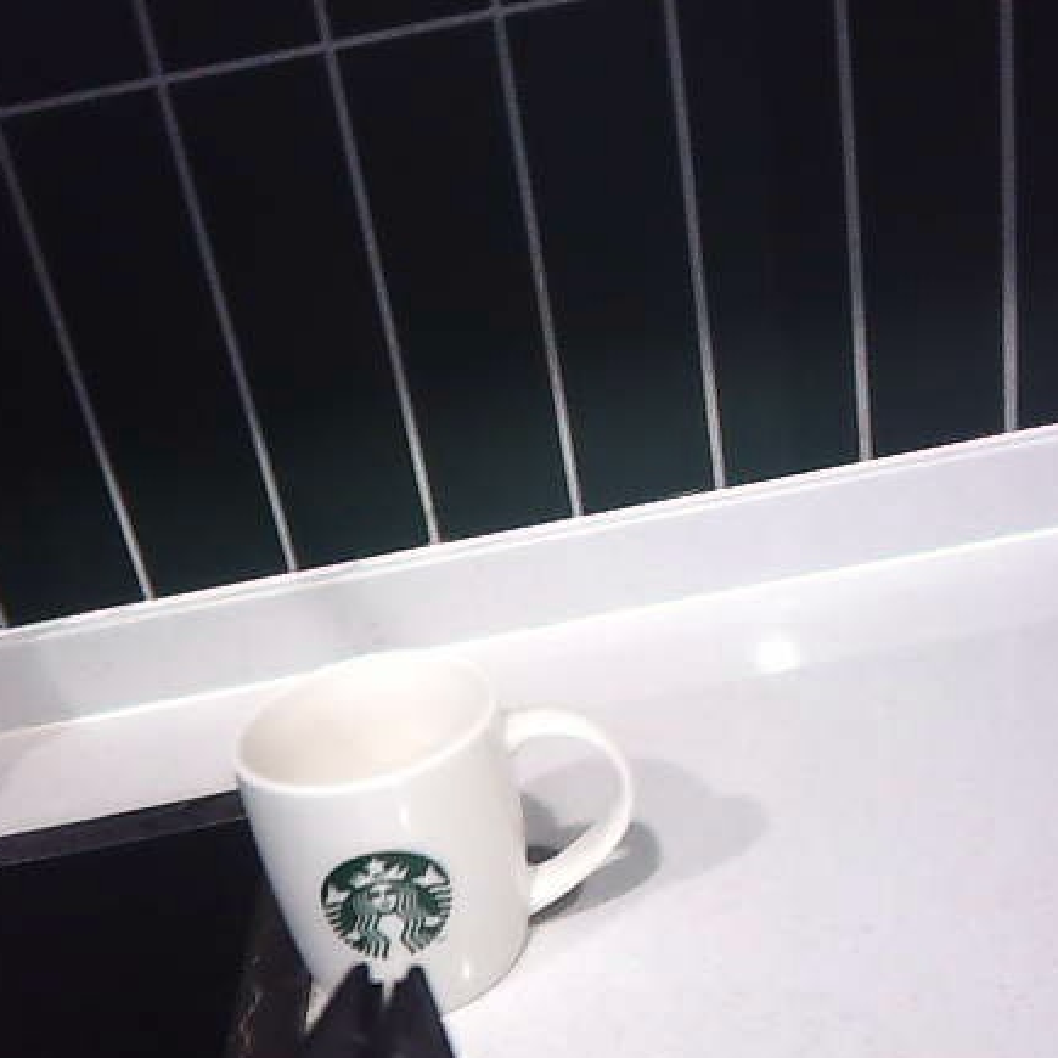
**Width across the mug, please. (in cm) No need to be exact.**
11 cm.

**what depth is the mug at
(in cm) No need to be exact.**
33 cm.

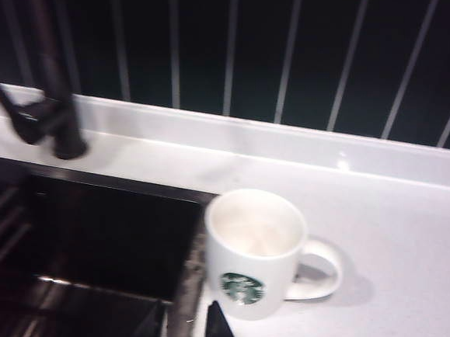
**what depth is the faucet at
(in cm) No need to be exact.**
45 cm.

